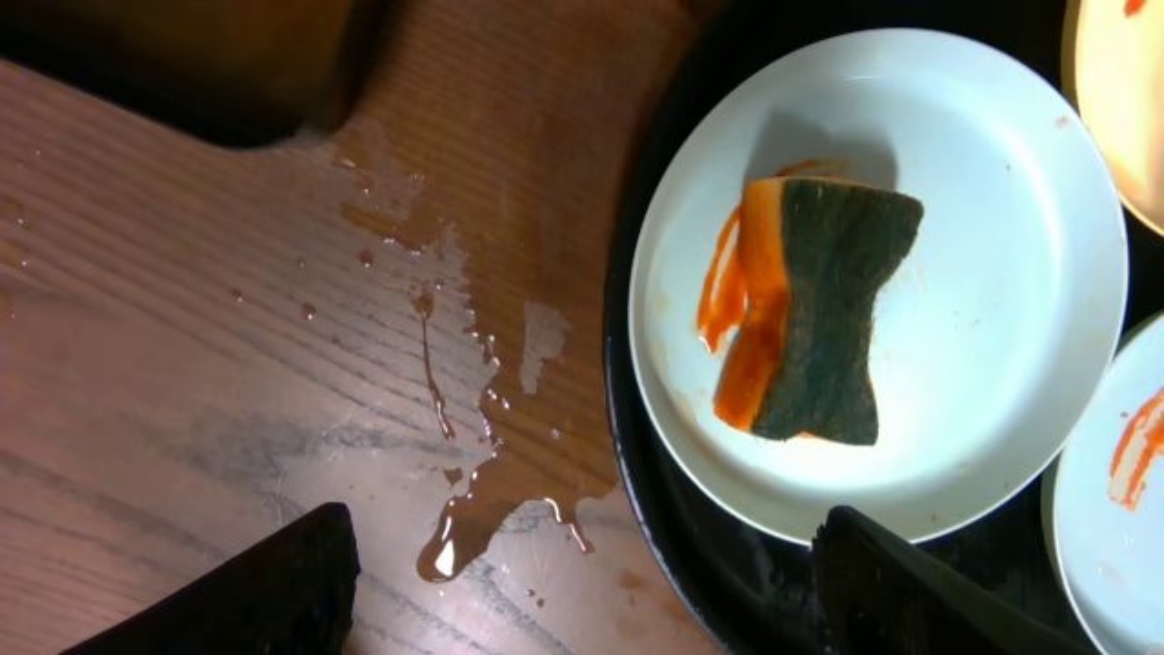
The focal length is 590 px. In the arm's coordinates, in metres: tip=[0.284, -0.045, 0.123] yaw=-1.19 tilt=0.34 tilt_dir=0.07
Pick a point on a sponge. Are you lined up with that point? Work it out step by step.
Sponge: pixel (819, 310)
Spot straight below the gripper: (547, 373)
Gap right in the picture ≈ 0.084 m
Gap up in the picture ≈ 0.028 m
Picture right, in the arm's axes = (cos(yaw), sin(yaw)) = (cos(-1.19), sin(-1.19)) = (0.372, -0.928)
Picture up, in the arm's axes = (-sin(yaw), cos(yaw)) = (0.928, 0.372)
Move = gap right · picture right + gap up · picture up = 0.084 · (0.372, -0.928) + 0.028 · (0.928, 0.372) = (0.057, -0.068) m
Goal = tip + move = (0.284, -0.045) + (0.057, -0.068) = (0.341, -0.113) m
Distance to move = √(0.057² + (-0.068)²) = 0.089 m
Lined up (within 0.02 m)? 0.089 ≥ 0.02, so no
